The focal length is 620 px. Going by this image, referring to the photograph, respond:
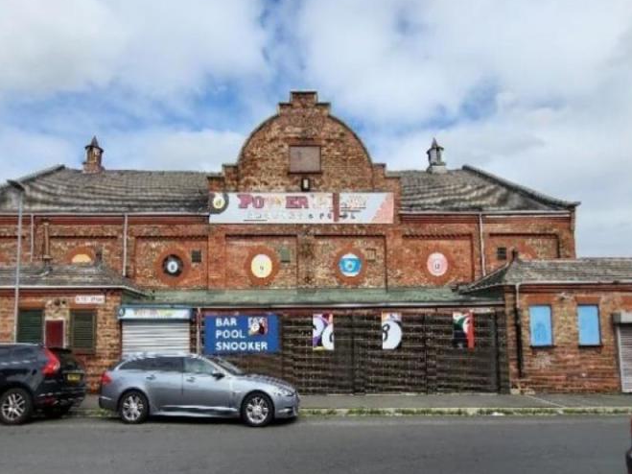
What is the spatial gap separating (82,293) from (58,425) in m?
6.47

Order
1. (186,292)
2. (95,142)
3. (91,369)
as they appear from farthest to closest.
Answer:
(95,142) → (186,292) → (91,369)

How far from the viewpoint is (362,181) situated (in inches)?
999

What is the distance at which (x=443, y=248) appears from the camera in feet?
85.5

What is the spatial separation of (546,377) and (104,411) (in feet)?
40.9

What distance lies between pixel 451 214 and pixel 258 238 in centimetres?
805

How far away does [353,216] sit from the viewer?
25006 mm

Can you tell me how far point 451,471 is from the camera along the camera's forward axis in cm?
823

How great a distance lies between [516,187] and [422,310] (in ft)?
37.8

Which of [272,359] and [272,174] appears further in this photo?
[272,174]

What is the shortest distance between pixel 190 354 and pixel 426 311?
8.52 metres

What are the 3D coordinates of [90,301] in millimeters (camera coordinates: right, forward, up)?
(-6715, 18343, -1928)

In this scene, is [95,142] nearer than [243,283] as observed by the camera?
No

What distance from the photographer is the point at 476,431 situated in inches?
470

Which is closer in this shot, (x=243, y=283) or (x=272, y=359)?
(x=272, y=359)

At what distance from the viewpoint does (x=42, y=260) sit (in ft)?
78.5

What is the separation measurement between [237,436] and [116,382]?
3.43 metres

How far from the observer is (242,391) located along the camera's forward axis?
502 inches

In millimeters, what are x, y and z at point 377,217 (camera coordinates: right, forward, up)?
(2440, 25108, 785)

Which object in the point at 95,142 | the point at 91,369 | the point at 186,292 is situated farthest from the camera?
the point at 95,142

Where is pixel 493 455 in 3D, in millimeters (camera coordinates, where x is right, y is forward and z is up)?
(2631, 9395, -3244)

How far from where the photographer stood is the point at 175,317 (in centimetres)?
1869

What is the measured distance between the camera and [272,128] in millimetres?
25619
